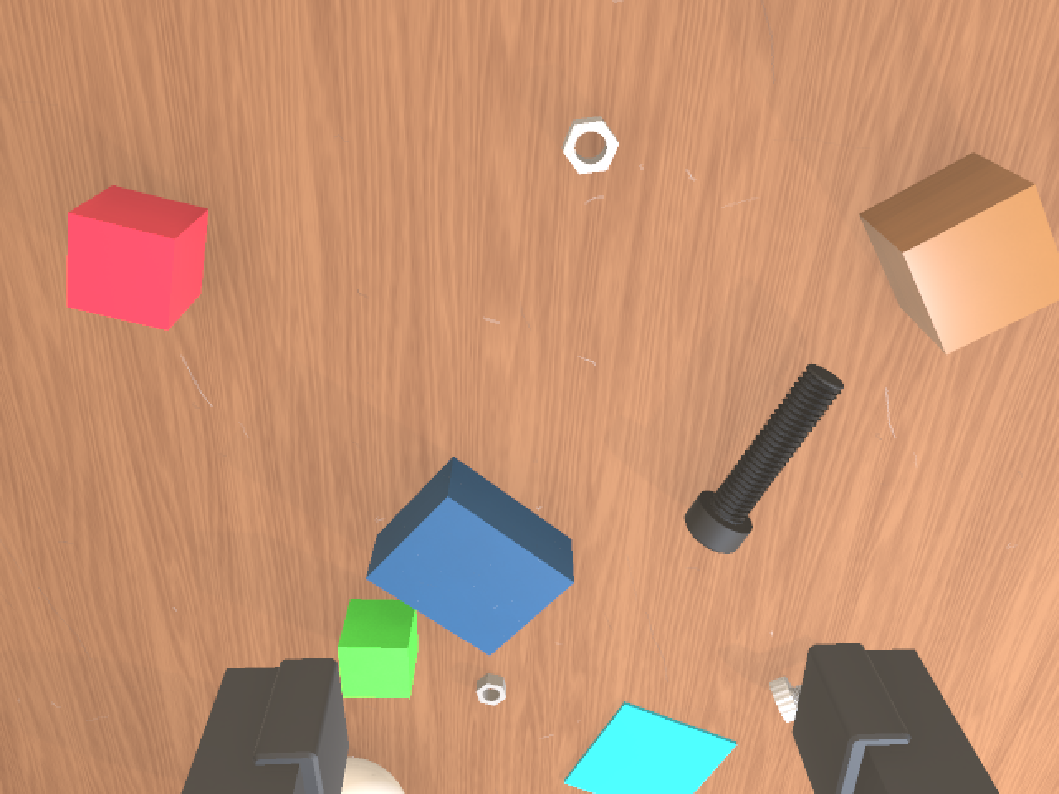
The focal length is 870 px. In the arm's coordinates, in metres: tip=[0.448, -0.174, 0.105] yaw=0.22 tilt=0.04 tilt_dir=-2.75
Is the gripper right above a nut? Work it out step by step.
Nut: pixel (596, 161)
Spot straight below the gripper: (548, 248)
Gap right in the image: about 0.015 m
Gap up in the image: about 0.032 m
Image right, in the arm's axes = (cos(yaw), sin(yaw)) = (cos(0.22), sin(0.22)) = (0.976, 0.218)
Image up, in the arm's axes = (-sin(yaw), cos(yaw)) = (-0.218, 0.976)
Move = gap right * image right + gap up * image up = 0.015 * (0.976, 0.218) + 0.032 * (-0.218, 0.976) = (0.008, 0.035) m
Goal = tip + move = (0.448, -0.174) + (0.008, 0.035) = (0.456, -0.139) m
Length of the move = sqrt(0.008^2 + 0.035^2) = 0.036 m
Lined up (within 0.02 m)? 0.036 >= 0.02, so no
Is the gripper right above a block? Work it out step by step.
Block: pixel (472, 558)
Spot straight below the gripper: (548, 248)
Gap right in the image: about -0.029 m
Gap up in the image: about -0.117 m
Image right, in the arm's axes = (cos(yaw), sin(yaw)) = (cos(0.22), sin(0.22)) = (0.976, 0.218)
Image up, in the arm's axes = (-sin(yaw), cos(yaw)) = (-0.218, 0.976)
Move = gap right * image right + gap up * image up = -0.029 * (0.976, 0.218) + (-0.117) * (-0.218, 0.976) = (-0.003, -0.121) m
Goal = tip + move = (0.448, -0.174) + (-0.003, -0.121) = (0.445, -0.295) m
Length of the move = sqrt((-0.003)^2 + (-0.121)^2) = 0.121 m
Lined up (within 0.02 m)? 0.121 >= 0.02, so no
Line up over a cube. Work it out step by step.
Cube: pixel (136, 257)
Spot straight below the gripper: (548, 248)
Gap right in the image: about -0.131 m
Gap up in the image: about 0.009 m
Image right, in the arm's axes = (cos(yaw), sin(yaw)) = (cos(0.22), sin(0.22)) = (0.976, 0.218)
Image up, in the arm's axes = (-sin(yaw), cos(yaw)) = (-0.218, 0.976)
Move = gap right * image right + gap up * image up = -0.131 * (0.976, 0.218) + 0.009 * (-0.218, 0.976) = (-0.130, -0.020) m
Goal = tip + move = (0.448, -0.174) + (-0.130, -0.020) = (0.318, -0.194) m
Length of the move = sqrt((-0.130)^2 + (-0.020)^2) = 0.132 m
Already lined up (within 0.02 m)? 0.132 >= 0.02, so no
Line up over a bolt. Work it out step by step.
Bolt: pixel (761, 463)
Spot straight below the gripper: (548, 248)
Gap right in the image: about 0.082 m
Gap up in the image: about -0.080 m
Image right, in the arm's axes = (cos(yaw), sin(yaw)) = (cos(0.22), sin(0.22)) = (0.976, 0.218)
Image up, in the arm's axes = (-sin(yaw), cos(yaw)) = (-0.218, 0.976)
Move = gap right * image right + gap up * image up = 0.082 * (0.976, 0.218) + (-0.080) * (-0.218, 0.976) = (0.097, -0.060) m
Goal = tip + move = (0.448, -0.174) + (0.097, -0.060) = (0.545, -0.234) m
Length of the move = sqrt(0.097^2 + (-0.060)^2) = 0.114 m
Already lined up (within 0.02 m)? 0.114 >= 0.02, so no
